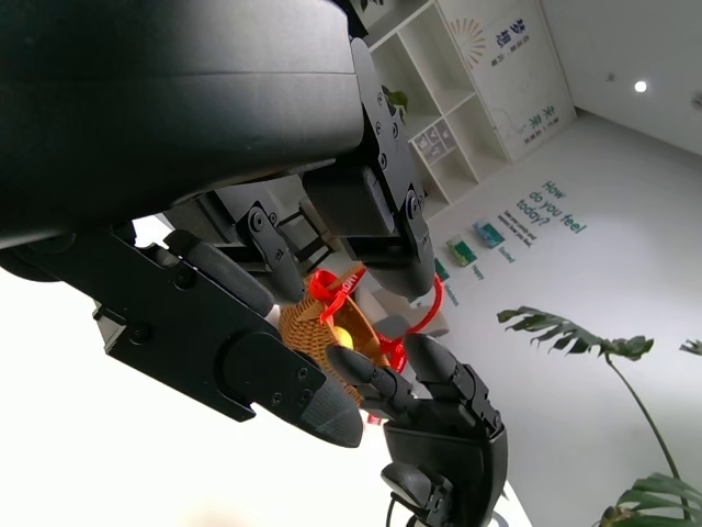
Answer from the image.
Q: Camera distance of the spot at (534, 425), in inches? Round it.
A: 101 in
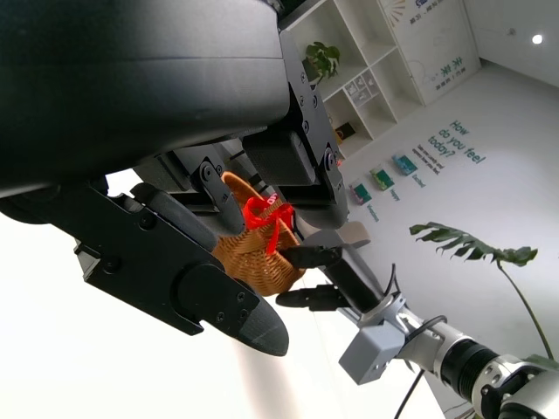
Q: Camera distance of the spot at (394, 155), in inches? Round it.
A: 145 in
